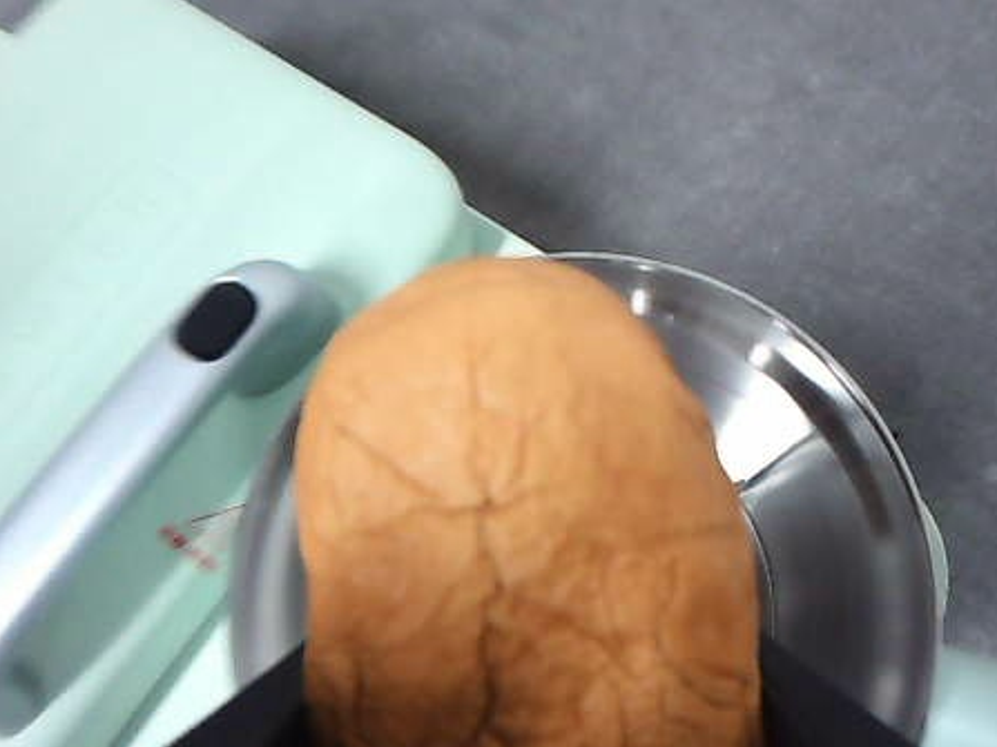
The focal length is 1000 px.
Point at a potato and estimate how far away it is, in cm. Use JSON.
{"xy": [525, 605], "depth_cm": 9.6}
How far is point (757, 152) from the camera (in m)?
0.409
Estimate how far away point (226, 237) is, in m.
0.306
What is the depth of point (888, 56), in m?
0.418
